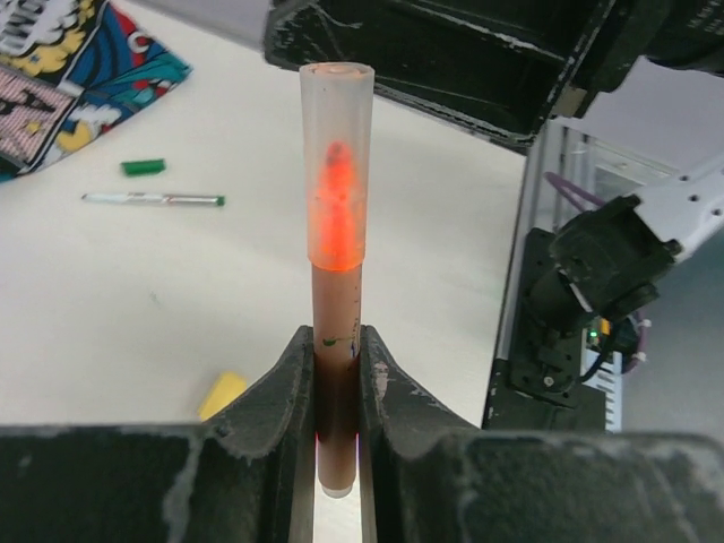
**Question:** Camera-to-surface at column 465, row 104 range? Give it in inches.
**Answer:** About 5.4 inches

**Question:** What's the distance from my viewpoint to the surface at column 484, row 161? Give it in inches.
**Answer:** About 24.1 inches

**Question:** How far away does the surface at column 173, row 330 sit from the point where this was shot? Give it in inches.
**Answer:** About 16.2 inches

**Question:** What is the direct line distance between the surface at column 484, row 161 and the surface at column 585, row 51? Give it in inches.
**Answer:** About 19.9 inches

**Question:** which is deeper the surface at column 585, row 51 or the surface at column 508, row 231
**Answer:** The surface at column 508, row 231

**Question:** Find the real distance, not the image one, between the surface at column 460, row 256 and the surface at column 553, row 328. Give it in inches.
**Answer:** About 4.6 inches

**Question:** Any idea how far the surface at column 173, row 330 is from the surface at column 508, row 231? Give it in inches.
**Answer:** About 14.6 inches

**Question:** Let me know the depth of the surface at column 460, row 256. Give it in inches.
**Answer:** About 20.7 inches

